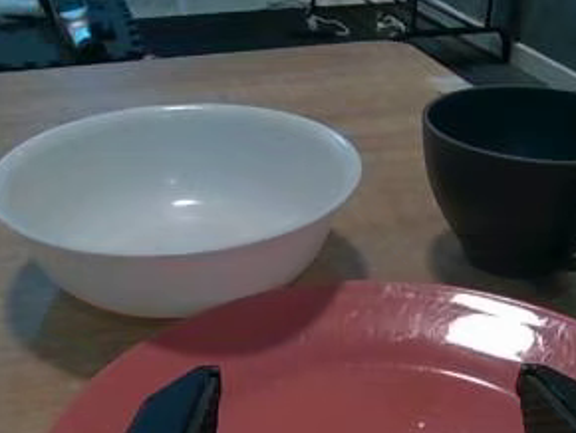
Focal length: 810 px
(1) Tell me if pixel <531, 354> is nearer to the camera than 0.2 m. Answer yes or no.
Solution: no
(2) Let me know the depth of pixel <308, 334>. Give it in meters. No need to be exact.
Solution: 0.31 m
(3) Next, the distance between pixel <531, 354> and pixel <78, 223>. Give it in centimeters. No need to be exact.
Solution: 22 cm
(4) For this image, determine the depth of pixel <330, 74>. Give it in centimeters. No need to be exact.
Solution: 68 cm
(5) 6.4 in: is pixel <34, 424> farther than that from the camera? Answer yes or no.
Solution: yes
